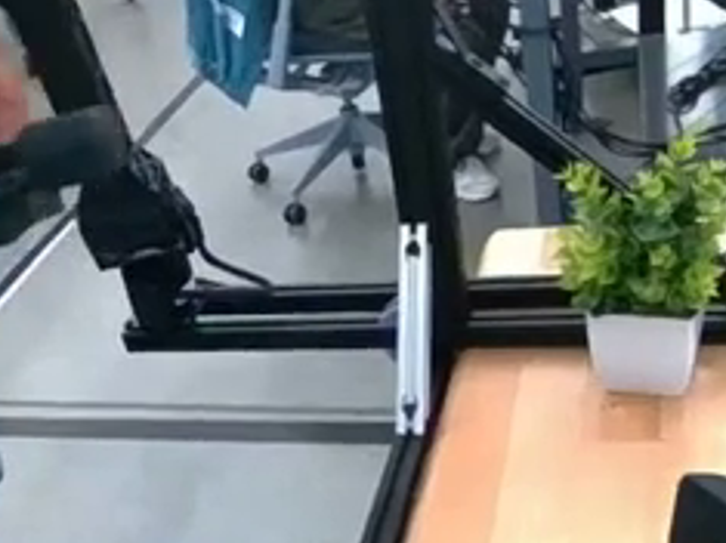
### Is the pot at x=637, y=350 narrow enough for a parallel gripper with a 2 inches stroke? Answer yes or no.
No

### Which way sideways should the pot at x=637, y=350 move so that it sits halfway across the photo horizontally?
left

